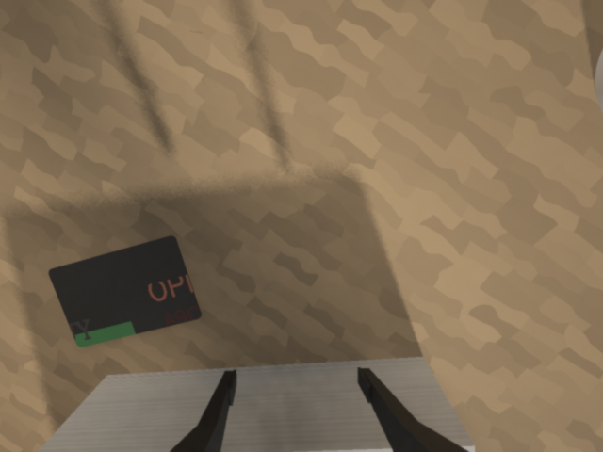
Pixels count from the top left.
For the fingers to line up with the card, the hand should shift 4.0in left.
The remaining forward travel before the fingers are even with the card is 2.6in.
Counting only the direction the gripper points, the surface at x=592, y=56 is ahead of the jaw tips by 0.9in.
